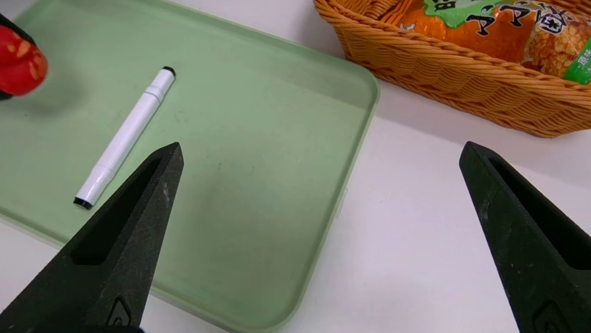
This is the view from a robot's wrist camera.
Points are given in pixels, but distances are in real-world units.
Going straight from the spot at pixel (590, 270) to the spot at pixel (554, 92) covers 9.8 inches.
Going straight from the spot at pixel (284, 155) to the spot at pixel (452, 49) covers 6.3 inches.
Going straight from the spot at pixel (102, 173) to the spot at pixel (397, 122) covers 10.6 inches.
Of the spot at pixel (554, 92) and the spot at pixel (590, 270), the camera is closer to the spot at pixel (590, 270).
